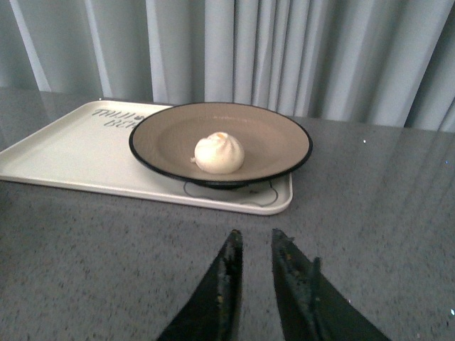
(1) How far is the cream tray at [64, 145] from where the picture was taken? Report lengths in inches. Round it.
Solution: 17 in
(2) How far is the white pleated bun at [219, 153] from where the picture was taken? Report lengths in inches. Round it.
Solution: 13 in
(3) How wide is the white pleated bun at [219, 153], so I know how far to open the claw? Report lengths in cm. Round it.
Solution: 6 cm
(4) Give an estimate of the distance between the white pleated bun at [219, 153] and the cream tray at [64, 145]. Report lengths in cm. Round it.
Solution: 27 cm
